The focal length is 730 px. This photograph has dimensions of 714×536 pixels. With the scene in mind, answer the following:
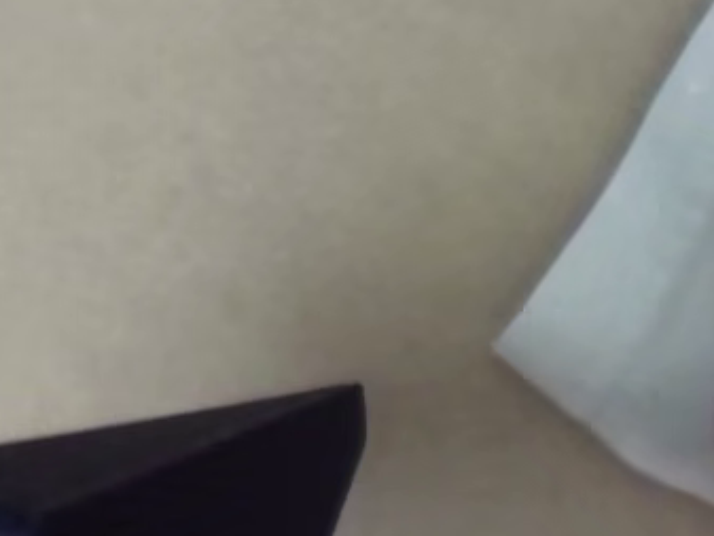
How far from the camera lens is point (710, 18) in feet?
0.411

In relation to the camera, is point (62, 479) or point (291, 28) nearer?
point (62, 479)

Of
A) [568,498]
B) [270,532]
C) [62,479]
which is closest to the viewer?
[62,479]

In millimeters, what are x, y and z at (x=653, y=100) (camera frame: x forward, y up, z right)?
(138, 35, 60)

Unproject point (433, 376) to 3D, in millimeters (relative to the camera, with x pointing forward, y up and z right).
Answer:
(140, -21, 14)

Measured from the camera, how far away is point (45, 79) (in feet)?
0.484

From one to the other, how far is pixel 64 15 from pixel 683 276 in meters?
0.142

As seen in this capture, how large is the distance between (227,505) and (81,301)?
0.274 feet

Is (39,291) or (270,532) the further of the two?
(39,291)

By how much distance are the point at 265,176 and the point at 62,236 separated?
46mm

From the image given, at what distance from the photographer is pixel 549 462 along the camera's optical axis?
5.41 inches

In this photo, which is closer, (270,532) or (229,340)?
(270,532)

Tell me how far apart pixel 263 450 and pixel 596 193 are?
0.088 m

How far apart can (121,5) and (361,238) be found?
74mm

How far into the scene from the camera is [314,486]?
0.098 meters

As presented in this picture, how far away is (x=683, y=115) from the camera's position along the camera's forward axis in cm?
12.7

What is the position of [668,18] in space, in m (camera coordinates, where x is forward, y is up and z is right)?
(0.139, 0.054, 0.065)

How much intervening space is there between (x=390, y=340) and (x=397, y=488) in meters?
0.029

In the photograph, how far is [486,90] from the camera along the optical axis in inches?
5.54

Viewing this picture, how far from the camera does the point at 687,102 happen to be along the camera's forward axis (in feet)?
0.415

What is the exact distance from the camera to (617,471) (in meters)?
0.137

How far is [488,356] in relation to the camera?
139 millimetres

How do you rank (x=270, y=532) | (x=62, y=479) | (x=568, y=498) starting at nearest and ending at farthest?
(x=62, y=479) → (x=270, y=532) → (x=568, y=498)
